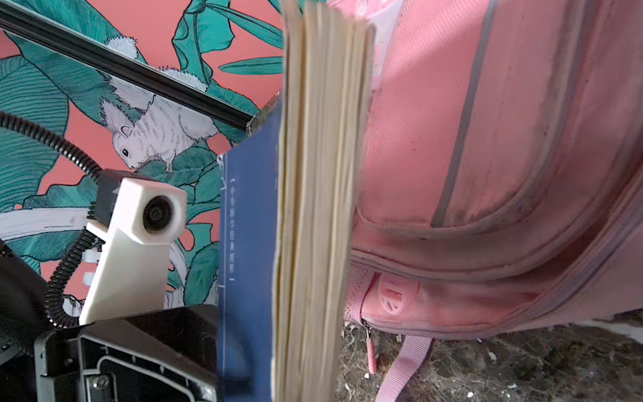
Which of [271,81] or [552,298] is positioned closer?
[552,298]

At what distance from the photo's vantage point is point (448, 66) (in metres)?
0.253

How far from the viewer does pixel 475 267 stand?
0.216 meters

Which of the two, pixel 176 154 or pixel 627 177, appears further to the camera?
pixel 176 154

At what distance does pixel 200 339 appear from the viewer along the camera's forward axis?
19.9cm

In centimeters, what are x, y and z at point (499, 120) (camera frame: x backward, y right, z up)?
(-21.1, 9.6, 3.9)

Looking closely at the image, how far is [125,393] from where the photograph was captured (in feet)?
0.515

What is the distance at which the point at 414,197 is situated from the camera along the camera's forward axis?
245 mm

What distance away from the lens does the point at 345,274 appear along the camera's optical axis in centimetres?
7.6

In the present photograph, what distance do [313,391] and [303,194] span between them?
0.039 meters

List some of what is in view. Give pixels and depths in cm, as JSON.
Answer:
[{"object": "student bag", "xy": [557, 138], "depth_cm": 18.6}]

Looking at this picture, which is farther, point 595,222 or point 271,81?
point 271,81

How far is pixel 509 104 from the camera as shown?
20.9 cm

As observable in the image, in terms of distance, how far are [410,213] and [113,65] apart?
713 mm

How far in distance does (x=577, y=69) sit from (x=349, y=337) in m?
0.260

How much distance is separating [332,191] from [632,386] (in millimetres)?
197

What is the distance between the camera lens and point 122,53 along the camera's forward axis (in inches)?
28.17

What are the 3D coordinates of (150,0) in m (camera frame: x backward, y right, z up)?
(-0.597, -0.279, 0.299)
